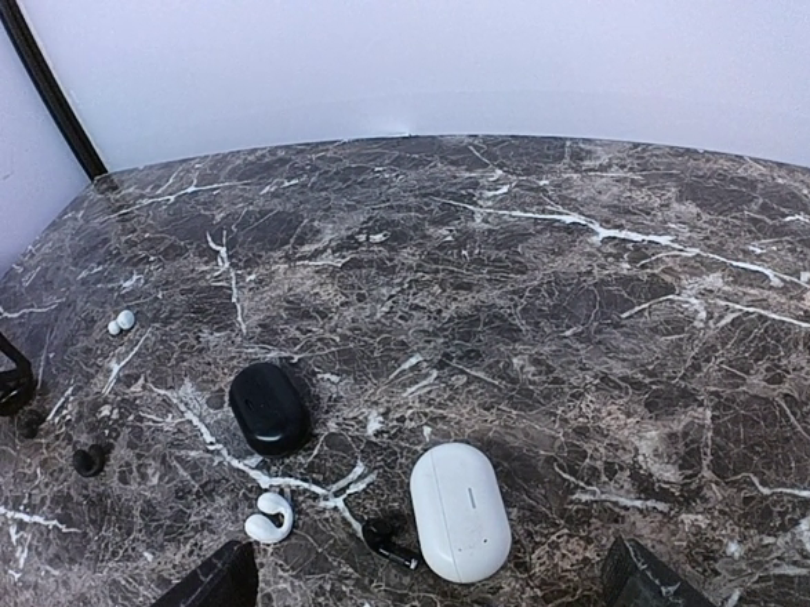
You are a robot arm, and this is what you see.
Operator: If a tag for the gripper must sit beside it facing the tiny white earbud at (262,530), should it go on the gripper's right or left side?
Robot: left
Operator: From the camera's perspective, should a hand pushing the tiny white earbud at (262,530) sideways away from the gripper start on its left or right side?
Robot: right
Operator: Suppose a toy car drives from the glossy black charging case at (271,413) straight to the photo's left side. Does it have to cross the middle of the photo?
Robot: no
